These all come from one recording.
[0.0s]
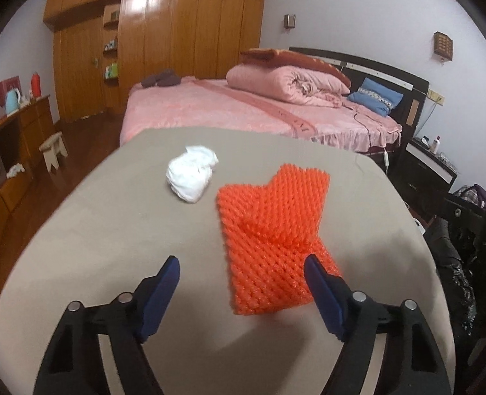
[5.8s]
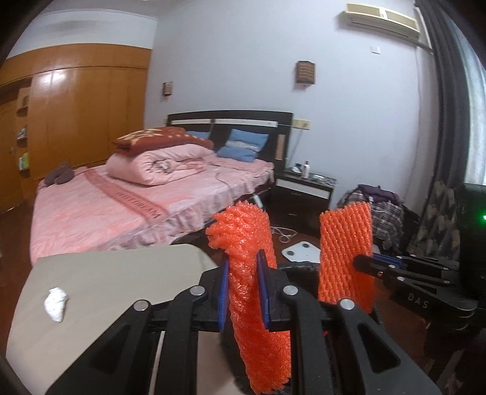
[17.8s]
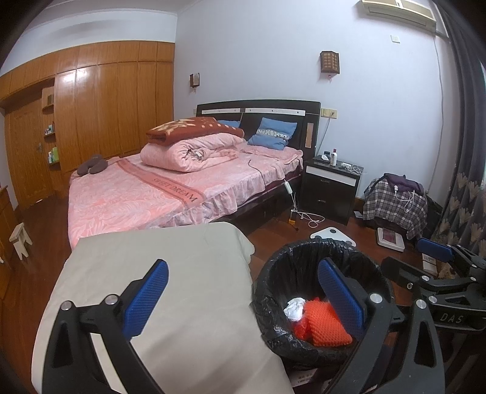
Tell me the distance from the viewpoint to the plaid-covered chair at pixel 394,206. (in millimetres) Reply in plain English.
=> Close to 1155 mm.
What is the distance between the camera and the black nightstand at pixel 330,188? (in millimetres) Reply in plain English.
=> 1436 mm, roughly.
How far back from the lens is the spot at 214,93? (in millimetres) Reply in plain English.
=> The camera is 2338 mm from the spot at 214,93.
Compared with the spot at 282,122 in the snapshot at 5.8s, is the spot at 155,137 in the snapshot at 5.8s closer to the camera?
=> Yes
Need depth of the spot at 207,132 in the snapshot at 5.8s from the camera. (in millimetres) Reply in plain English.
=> Approximately 2126 mm.
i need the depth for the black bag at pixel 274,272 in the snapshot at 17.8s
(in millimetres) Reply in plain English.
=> Somewhere near 398 mm.
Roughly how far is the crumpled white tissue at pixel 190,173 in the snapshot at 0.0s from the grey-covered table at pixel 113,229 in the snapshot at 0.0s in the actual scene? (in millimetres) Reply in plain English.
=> Close to 109 mm.
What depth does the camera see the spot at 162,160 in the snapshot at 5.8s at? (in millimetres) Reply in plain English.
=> Around 1102 mm.
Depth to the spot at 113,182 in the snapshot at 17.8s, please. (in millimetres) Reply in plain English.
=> The spot at 113,182 in the snapshot at 17.8s sits about 1087 mm away.
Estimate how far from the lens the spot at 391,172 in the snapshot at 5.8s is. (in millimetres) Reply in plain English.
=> Depth: 1300 mm.
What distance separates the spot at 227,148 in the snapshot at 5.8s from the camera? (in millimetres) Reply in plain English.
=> The spot at 227,148 in the snapshot at 5.8s sits about 1773 mm away.
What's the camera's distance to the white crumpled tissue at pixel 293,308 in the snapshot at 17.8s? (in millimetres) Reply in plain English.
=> Estimated at 395 mm.
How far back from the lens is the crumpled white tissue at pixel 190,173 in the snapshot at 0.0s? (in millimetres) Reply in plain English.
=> I'd say 217 mm.
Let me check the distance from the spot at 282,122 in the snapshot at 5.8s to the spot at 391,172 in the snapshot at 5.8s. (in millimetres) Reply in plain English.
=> It's about 1169 mm.
